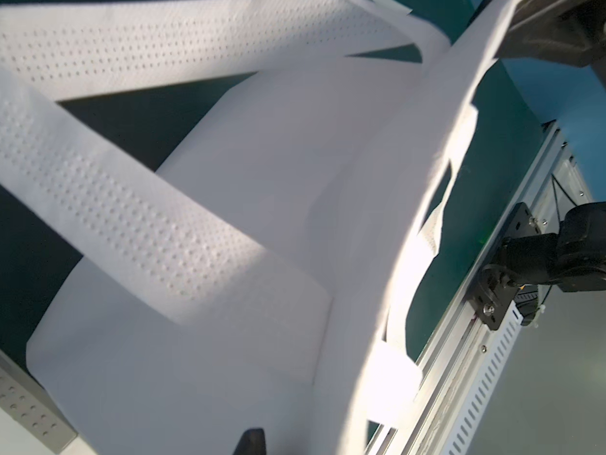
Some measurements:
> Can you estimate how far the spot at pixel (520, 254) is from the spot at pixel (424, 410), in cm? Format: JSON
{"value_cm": 22.8}
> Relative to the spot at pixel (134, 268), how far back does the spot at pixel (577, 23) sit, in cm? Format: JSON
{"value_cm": 6.4}
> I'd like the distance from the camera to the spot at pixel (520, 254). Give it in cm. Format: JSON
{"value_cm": 43.2}
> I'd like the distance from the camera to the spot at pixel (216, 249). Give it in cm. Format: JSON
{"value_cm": 8.5}
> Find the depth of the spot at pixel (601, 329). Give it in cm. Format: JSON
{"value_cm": 59.9}
